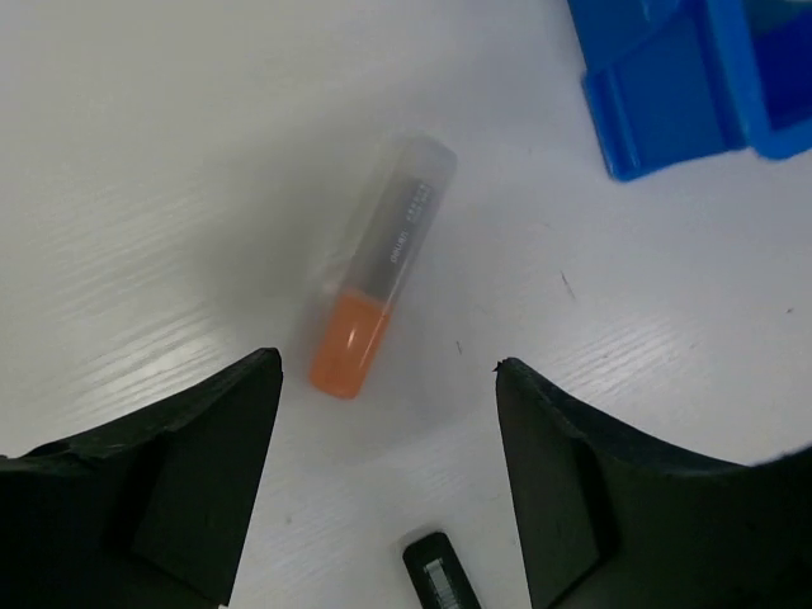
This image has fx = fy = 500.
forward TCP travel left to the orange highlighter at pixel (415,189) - 10.5 centimetres.
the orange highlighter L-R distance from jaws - Right 0.9 centimetres.
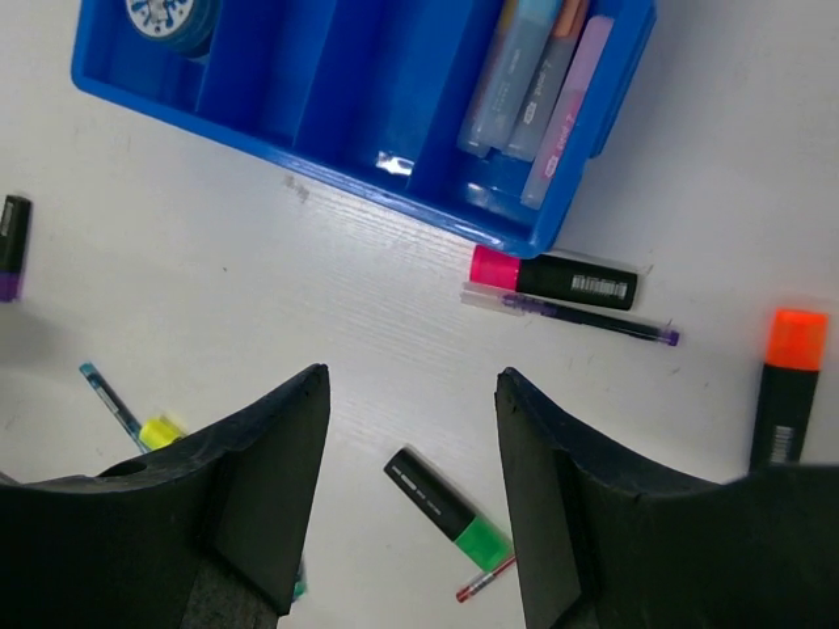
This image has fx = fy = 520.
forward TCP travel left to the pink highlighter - 24.0 centimetres.
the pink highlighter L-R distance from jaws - Right 10.2 centimetres.
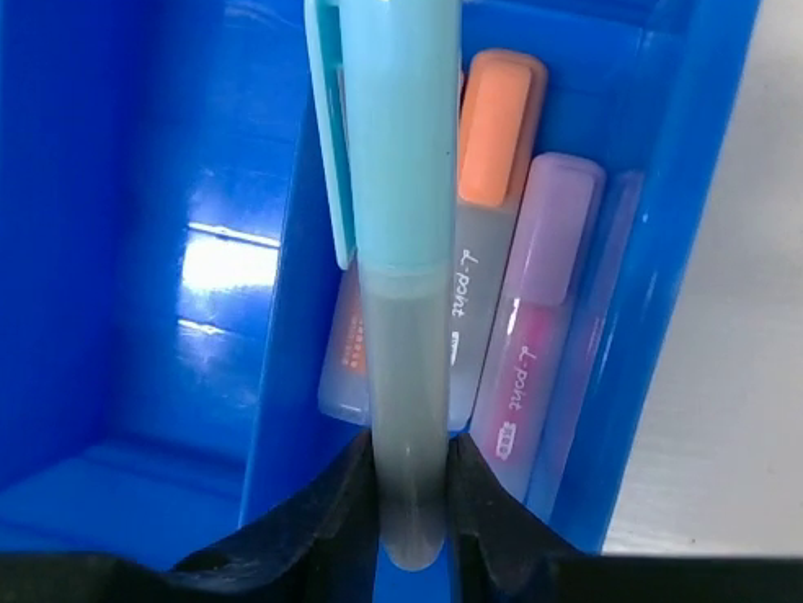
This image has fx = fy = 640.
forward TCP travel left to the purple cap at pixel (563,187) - 8.0 centimetres.
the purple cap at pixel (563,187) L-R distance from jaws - Right 4.2 centimetres.
